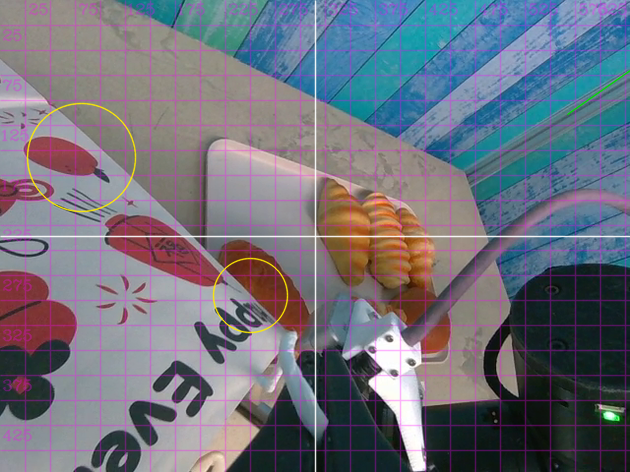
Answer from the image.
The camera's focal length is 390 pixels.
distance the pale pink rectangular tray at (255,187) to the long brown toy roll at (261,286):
15.3 cm
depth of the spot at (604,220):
73.1 cm
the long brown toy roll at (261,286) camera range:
37.3 cm
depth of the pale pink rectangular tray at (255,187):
47.7 cm
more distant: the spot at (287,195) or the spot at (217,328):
The spot at (287,195)
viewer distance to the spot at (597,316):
13.6 cm
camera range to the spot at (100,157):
22.0 cm
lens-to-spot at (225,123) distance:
49.7 cm
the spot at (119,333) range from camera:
14.7 cm
